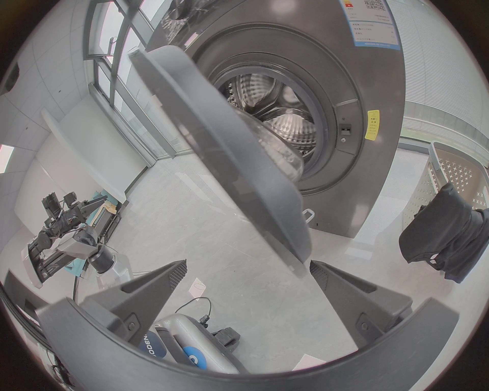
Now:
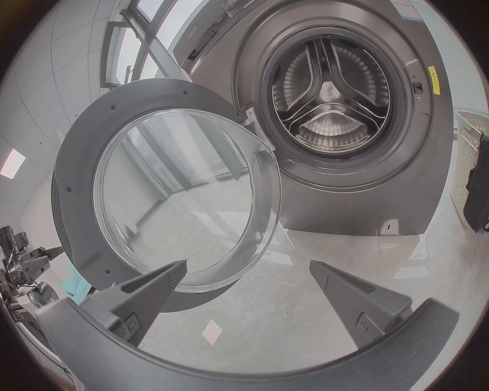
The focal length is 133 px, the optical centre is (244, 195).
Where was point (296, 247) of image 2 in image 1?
[249, 223]
